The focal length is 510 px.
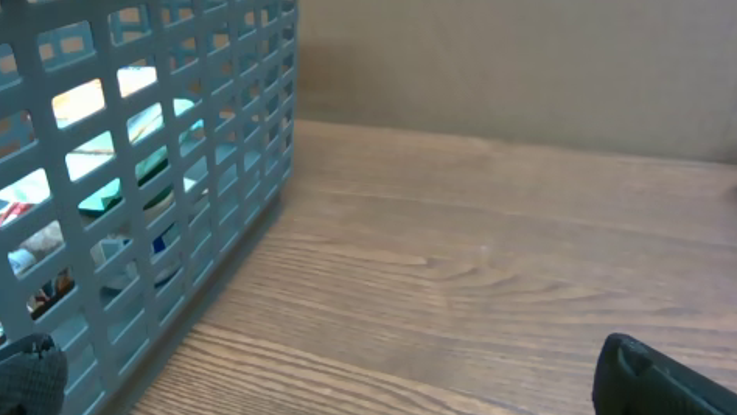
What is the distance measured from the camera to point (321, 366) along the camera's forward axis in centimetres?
31.5

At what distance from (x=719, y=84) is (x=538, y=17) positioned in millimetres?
188

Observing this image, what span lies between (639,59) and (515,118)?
0.449ft

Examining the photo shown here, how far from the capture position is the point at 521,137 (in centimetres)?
61.9

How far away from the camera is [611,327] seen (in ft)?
1.151

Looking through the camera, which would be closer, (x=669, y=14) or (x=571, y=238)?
(x=571, y=238)

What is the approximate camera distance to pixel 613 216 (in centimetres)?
47.0

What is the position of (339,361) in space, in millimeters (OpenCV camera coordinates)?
(-19, 96, 318)

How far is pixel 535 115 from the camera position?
0.601 m

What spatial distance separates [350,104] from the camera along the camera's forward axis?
0.663 metres

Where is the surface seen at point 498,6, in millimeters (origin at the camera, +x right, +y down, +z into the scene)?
(140, -218, 554)

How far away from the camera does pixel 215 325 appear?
34.1 centimetres

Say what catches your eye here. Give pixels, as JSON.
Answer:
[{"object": "basket wall", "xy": [84, 168]}]

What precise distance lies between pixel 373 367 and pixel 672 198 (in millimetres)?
352

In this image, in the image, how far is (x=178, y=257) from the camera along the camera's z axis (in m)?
0.308

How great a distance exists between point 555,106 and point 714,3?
167 millimetres

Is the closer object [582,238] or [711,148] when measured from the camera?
[582,238]

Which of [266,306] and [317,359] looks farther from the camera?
[266,306]
